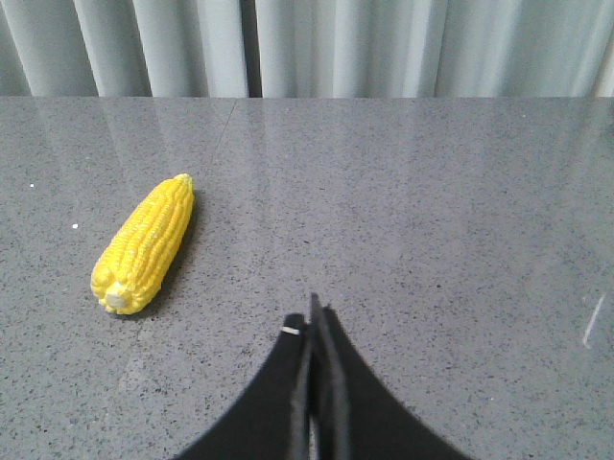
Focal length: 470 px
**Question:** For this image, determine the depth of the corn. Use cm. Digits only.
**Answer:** 35.2

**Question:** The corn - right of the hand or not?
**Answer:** no

